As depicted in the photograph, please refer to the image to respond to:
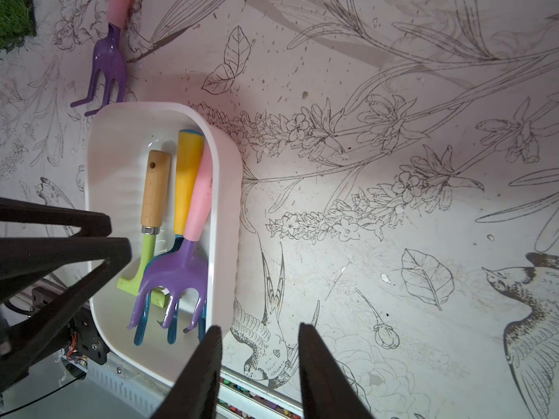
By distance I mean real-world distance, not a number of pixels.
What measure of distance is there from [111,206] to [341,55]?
27.5cm

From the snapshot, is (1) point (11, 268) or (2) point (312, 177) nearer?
(1) point (11, 268)

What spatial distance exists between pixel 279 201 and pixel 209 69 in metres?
0.149

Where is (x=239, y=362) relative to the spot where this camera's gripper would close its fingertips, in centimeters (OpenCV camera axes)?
(-4.0, 11.7, 17.8)

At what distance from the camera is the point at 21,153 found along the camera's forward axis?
37.7 cm

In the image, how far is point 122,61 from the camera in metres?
0.268

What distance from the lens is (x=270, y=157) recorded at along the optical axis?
0.230 m

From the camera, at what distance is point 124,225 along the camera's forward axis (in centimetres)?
27.3

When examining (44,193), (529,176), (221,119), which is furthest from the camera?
(44,193)

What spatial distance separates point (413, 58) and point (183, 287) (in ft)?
0.926

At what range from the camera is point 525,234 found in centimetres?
17.8

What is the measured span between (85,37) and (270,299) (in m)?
0.399

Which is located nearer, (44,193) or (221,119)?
(221,119)

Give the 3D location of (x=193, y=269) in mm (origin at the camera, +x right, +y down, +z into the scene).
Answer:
(-94, 60, 249)

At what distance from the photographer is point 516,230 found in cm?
17.9

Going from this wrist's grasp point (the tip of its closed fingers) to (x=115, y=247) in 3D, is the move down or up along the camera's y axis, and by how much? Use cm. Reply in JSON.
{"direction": "up", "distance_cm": 2.8}

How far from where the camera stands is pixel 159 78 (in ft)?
0.856

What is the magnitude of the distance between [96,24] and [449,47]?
39.3 cm

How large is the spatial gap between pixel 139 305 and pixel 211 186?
0.144 metres

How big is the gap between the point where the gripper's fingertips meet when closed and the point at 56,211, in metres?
0.141

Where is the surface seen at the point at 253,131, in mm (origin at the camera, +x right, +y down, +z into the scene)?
(-26, -73, 232)

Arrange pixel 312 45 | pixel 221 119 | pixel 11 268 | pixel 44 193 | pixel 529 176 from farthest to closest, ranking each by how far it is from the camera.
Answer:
1. pixel 44 193
2. pixel 221 119
3. pixel 312 45
4. pixel 529 176
5. pixel 11 268

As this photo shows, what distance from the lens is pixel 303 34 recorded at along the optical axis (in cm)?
20.5

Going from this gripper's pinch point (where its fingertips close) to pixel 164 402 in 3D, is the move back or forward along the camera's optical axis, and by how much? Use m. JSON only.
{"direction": "back", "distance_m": 0.036}

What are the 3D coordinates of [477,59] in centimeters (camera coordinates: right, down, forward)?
(13.5, -9.7, 17.3)

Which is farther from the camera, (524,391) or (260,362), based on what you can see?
(260,362)

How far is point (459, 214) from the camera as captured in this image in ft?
0.617
